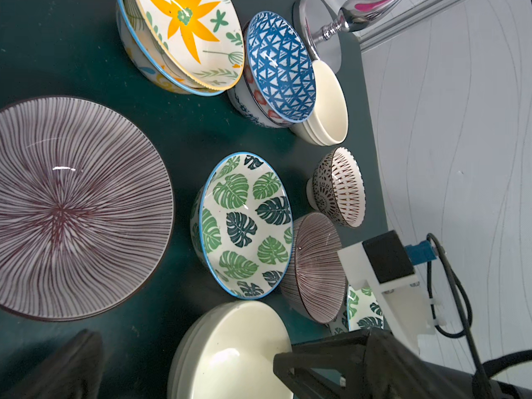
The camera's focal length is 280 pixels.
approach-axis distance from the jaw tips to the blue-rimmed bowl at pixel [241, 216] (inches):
7.5
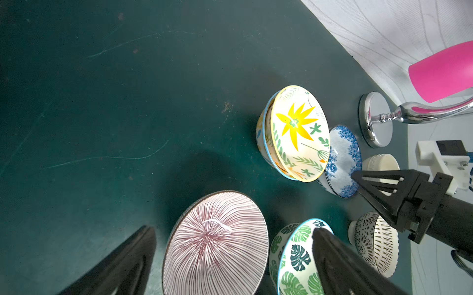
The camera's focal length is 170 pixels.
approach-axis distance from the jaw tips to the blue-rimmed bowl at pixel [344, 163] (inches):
7.9
